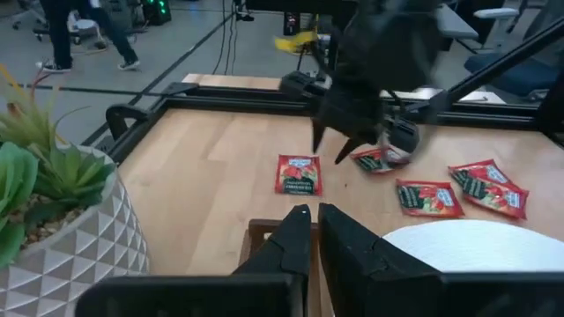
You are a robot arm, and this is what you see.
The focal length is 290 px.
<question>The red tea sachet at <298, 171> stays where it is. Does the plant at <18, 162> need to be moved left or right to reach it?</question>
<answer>Right.</answer>
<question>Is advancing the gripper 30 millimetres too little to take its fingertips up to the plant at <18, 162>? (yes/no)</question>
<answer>Yes.</answer>
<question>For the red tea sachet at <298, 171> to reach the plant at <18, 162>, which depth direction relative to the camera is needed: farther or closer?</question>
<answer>Closer.</answer>
